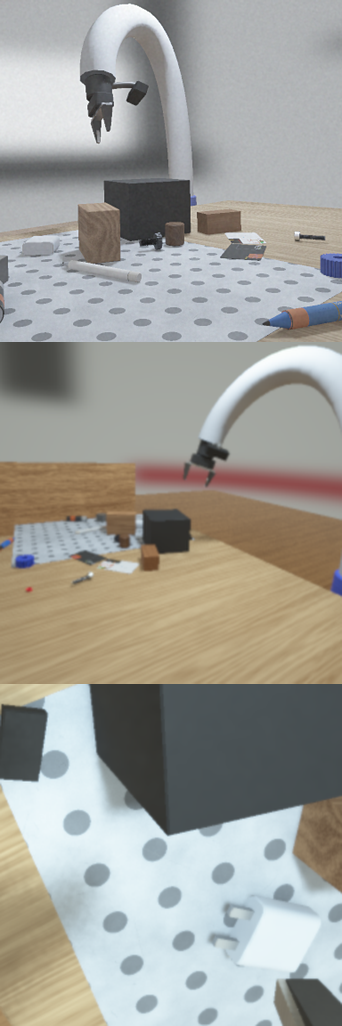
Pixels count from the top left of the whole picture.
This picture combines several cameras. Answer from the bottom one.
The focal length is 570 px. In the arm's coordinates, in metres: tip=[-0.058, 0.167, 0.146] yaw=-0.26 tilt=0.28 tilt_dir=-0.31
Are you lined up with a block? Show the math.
Block: at (20, 743)
Spot straight below the gripper: (3, 740)
Gap right in the picture: about 0.008 m
Gap up in the picture: about -0.002 m
Picture right, in the arm's axes = (cos(yaw), sin(yaw)) = (cos(-0.26), sin(-0.26)) = (0.966, -0.257)
Picture up, in the arm's axes = (-sin(yaw), cos(yaw)) = (0.257, 0.966)
Move = gap right * picture right + gap up * picture up = 0.008 * (0.966, -0.257) + (-0.002) * (0.257, 0.966) = (0.007, -0.004) m
Goal = tip + move = (-0.058, 0.167) + (0.007, -0.004) = (-0.051, 0.163) m
Distance to move = sqrt(0.007^2 + (-0.004)^2) = 0.008 m
Lined up (within 0.02 m)? 0.008 < 0.02, so yes
